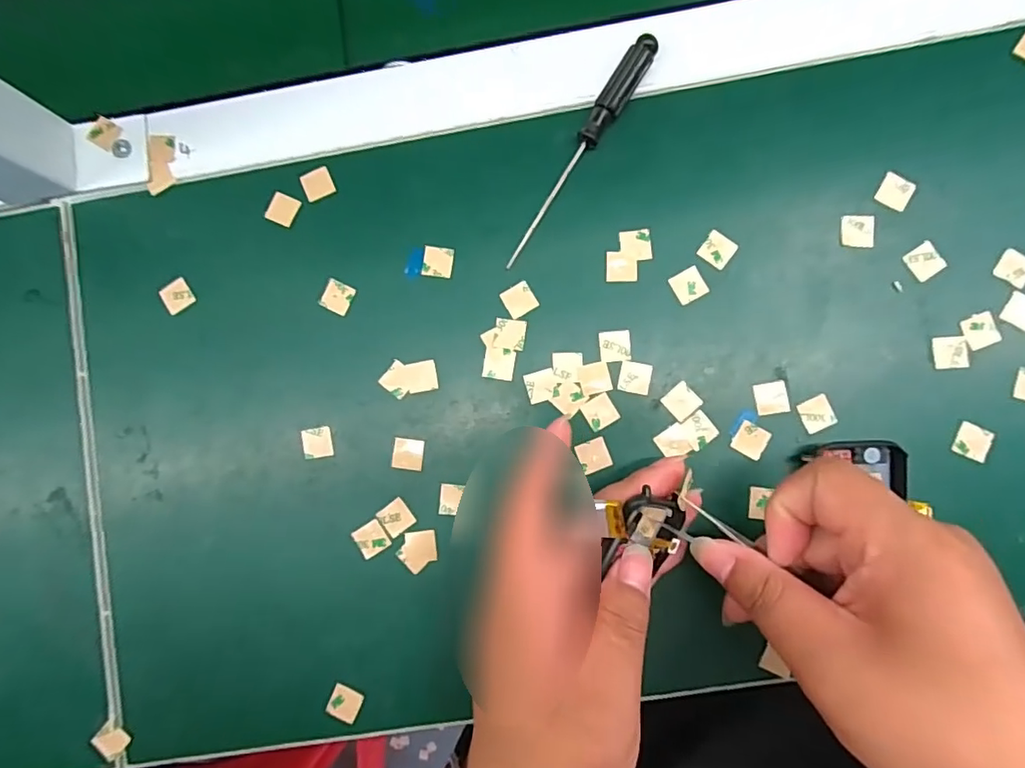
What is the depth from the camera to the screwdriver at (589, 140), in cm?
27.7
